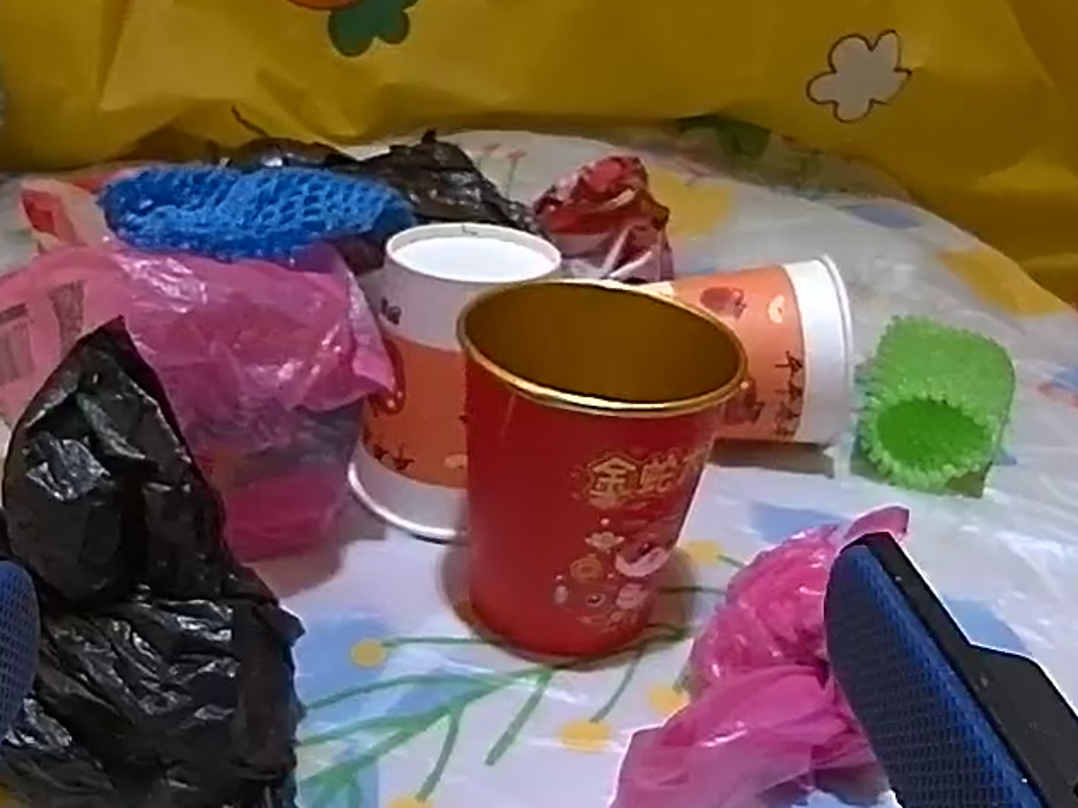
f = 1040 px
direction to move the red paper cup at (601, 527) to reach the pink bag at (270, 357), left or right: left
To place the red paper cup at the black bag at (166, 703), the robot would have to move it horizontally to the left in the image.
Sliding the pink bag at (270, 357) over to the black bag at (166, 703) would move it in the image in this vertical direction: down.
